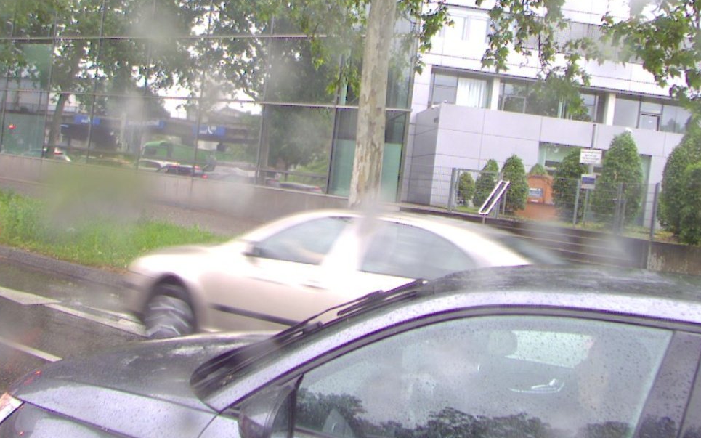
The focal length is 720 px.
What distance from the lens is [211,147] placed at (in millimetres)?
22827

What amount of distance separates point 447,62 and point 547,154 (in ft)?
28.5

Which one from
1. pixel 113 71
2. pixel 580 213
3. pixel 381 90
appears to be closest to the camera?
pixel 381 90

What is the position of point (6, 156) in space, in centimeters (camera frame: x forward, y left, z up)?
(2779, 1366, 238)

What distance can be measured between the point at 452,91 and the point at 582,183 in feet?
94.6

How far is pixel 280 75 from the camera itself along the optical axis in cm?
2921

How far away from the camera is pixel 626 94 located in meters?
45.3

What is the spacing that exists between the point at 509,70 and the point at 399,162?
7.55 metres

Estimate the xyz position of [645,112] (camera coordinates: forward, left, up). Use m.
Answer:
(46.64, -18.85, 6.58)

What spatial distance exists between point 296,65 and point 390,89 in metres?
22.8

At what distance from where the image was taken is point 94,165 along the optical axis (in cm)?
2536

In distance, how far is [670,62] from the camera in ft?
28.7

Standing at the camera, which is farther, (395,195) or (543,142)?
(543,142)

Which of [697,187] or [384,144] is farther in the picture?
[697,187]

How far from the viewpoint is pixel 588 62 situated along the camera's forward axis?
11.8 metres

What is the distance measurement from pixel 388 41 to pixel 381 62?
12.2 inches

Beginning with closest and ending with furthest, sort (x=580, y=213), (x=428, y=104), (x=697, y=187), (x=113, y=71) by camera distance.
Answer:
(x=697, y=187), (x=580, y=213), (x=113, y=71), (x=428, y=104)

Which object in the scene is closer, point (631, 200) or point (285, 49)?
point (631, 200)

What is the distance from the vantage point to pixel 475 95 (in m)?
45.7

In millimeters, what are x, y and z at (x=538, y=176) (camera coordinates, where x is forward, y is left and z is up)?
(32965, -8520, 1893)

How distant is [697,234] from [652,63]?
29.5 ft

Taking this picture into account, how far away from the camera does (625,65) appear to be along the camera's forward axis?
843 cm

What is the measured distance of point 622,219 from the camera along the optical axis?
18815 mm
